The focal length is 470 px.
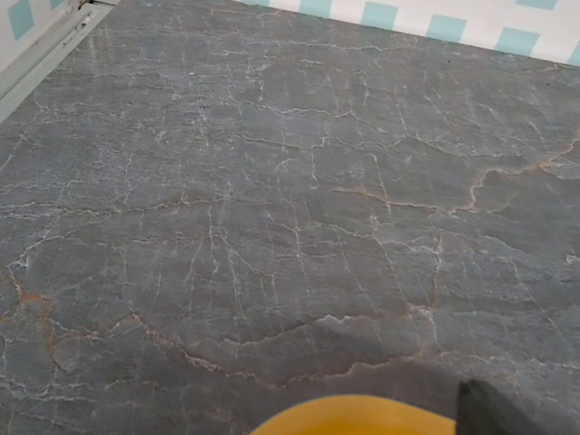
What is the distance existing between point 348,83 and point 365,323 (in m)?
0.179

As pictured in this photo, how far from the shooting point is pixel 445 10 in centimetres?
42.4

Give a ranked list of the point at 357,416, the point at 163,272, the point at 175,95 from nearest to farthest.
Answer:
the point at 357,416
the point at 163,272
the point at 175,95

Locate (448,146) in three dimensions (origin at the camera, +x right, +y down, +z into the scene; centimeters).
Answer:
(9.9, -4.5, 31.8)

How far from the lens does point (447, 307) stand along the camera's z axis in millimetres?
245

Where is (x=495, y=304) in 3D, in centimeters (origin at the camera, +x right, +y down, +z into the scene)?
(9.6, 3.6, 25.1)

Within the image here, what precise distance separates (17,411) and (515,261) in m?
0.243

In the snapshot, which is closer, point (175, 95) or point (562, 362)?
point (562, 362)

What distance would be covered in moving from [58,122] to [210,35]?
14.5cm

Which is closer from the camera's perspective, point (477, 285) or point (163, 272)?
point (163, 272)

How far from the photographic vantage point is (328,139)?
30.8 centimetres

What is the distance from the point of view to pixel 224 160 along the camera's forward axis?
11.13 inches

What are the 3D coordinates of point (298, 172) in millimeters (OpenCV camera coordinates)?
(4, -26, 285)

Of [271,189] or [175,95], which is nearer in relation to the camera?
[271,189]

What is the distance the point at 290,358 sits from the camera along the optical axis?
21.7 centimetres

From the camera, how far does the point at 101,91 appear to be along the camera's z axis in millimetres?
305

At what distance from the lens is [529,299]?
25.6 cm

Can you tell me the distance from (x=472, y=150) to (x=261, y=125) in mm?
136

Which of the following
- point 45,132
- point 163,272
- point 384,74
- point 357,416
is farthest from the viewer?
point 384,74

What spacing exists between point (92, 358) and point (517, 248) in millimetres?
219

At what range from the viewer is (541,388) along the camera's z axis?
0.229m

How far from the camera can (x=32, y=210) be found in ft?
0.786

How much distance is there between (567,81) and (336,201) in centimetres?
23.0
